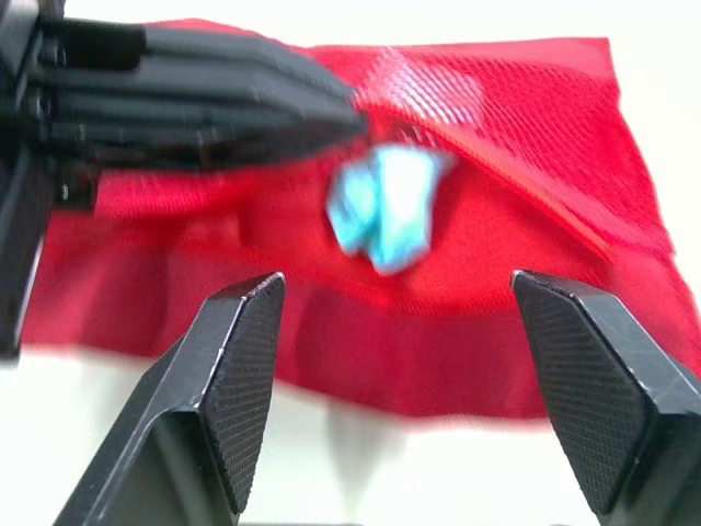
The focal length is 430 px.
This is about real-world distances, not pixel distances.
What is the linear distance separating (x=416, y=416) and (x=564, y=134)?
10.9 cm

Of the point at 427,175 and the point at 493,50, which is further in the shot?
the point at 493,50

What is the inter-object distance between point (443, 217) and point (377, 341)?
4.6 cm

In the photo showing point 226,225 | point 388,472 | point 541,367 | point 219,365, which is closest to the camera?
point 219,365

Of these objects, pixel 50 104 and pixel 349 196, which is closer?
pixel 50 104

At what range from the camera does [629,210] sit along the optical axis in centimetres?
13.2

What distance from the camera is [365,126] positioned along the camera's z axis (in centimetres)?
11.4

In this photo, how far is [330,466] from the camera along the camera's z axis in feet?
0.397

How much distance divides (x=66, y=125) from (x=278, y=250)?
0.236 ft

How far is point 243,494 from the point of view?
0.223 feet

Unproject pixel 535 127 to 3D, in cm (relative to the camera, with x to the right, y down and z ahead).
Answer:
(6.4, -4.8, 15.0)

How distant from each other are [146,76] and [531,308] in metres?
0.098

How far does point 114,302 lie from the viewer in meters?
0.141

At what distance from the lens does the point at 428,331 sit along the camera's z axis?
0.135 meters

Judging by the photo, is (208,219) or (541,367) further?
(208,219)

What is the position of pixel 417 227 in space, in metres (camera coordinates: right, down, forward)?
(0.019, -0.011, 0.127)

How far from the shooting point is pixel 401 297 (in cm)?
13.8

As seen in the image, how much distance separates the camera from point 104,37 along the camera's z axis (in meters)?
0.089

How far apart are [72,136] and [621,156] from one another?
0.161 meters

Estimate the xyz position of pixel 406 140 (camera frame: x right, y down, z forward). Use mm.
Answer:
(16, -37, 127)

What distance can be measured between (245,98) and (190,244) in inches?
2.71

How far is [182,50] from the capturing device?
9.3 cm

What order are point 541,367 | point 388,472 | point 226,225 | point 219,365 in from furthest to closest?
point 226,225, point 388,472, point 541,367, point 219,365
